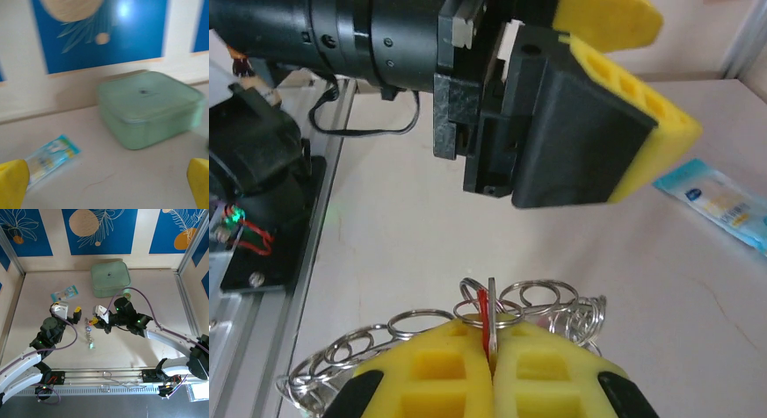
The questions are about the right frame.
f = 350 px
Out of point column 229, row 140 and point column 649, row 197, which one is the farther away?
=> point column 649, row 197
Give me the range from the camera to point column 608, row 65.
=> 106 millimeters
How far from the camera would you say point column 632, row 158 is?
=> 108 millimeters
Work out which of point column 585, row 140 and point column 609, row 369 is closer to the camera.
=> point column 609, row 369
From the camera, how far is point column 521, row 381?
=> 61 millimeters
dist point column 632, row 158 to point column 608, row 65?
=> 30 millimeters
